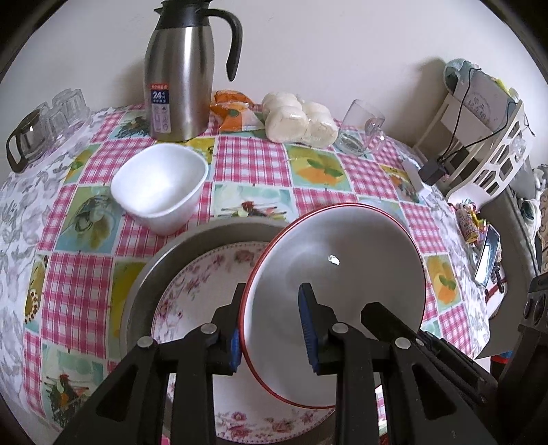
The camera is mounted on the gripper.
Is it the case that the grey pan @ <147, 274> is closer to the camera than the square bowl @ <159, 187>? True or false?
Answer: true
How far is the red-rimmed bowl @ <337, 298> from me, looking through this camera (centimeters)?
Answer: ~14.8 centimeters
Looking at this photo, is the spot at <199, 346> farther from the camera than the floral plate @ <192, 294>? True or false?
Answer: false
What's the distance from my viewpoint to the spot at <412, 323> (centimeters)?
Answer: ~10.8 centimeters
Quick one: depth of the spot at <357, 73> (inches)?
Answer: ~16.2 inches
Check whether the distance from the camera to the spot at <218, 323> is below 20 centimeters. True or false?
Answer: true
